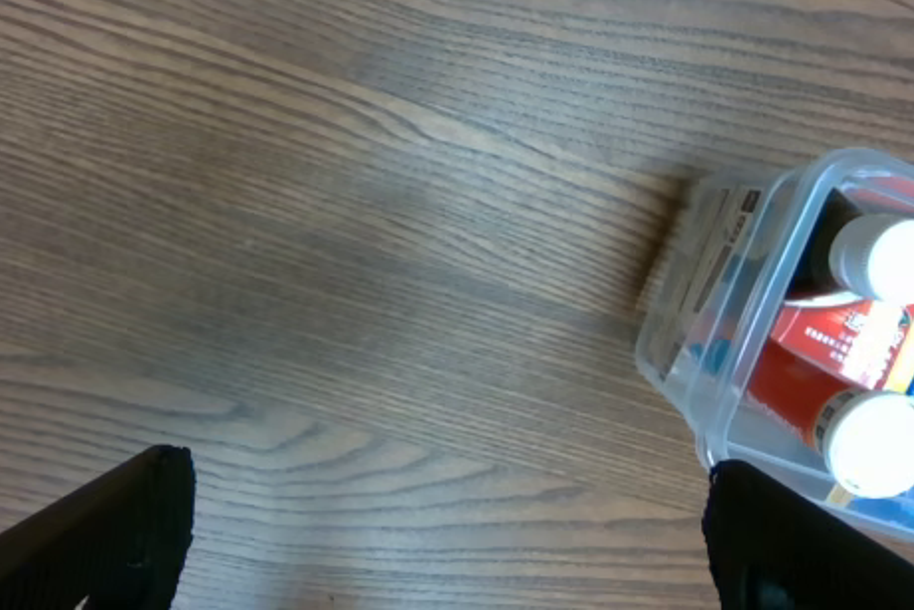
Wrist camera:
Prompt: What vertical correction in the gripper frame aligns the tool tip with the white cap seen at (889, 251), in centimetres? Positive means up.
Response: -2.0

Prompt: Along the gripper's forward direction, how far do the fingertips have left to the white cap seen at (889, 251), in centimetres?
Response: 12.0

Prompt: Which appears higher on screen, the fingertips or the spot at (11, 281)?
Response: the spot at (11, 281)

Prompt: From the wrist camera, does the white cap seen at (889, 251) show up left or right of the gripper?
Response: right

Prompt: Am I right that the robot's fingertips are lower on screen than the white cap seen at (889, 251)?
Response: yes

